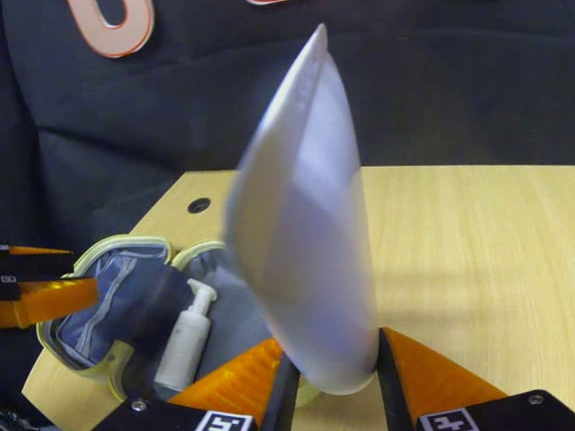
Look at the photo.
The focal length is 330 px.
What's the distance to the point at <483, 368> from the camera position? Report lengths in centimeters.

Roughly 27.8 cm.

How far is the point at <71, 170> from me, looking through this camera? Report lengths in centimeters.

Roughly 65.5 cm.

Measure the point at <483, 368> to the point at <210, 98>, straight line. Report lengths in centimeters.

Roughly 62.3 cm.

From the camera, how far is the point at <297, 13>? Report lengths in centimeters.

Roughly 36.3 cm.

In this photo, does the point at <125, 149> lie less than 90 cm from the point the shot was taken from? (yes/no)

Yes.

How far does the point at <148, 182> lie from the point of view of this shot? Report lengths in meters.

Roughly 0.743 m.

